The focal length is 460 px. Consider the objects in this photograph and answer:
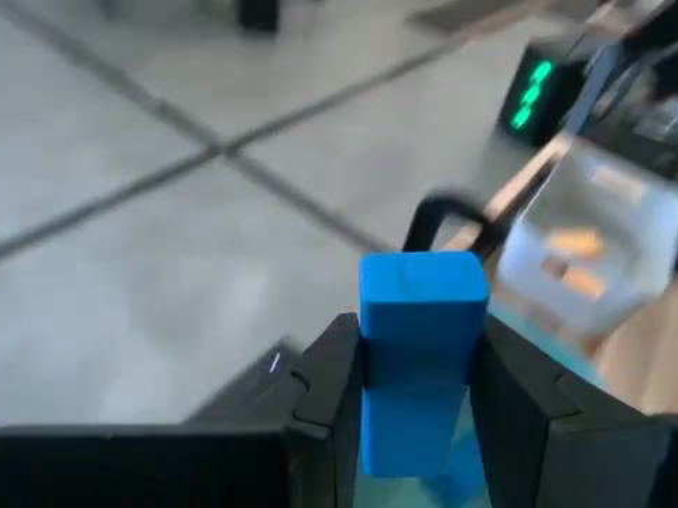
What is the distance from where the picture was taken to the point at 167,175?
184.9 cm

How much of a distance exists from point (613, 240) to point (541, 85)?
172.1 cm

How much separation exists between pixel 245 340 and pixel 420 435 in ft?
4.28

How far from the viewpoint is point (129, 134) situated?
200.1 cm

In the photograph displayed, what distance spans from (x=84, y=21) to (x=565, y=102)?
266.7 cm

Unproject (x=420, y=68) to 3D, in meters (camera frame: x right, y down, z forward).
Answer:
(0.507, -1.152, 2.812)

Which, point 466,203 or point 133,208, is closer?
point 466,203

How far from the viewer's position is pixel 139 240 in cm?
158.5

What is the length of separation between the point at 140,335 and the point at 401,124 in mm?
1577

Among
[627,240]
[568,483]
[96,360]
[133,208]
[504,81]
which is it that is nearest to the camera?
[568,483]

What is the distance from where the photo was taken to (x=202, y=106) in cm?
222.1

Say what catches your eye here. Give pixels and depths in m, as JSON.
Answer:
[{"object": "small blue block", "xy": [418, 346], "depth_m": 0.091}]

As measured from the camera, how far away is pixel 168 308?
141.3 centimetres

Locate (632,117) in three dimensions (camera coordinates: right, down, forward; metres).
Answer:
(1.429, -0.665, 2.118)

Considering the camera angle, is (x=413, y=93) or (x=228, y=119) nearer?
(x=228, y=119)

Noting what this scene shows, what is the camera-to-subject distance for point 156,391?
4.039 ft

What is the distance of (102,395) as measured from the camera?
1.21 metres

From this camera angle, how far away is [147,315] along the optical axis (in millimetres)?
1388
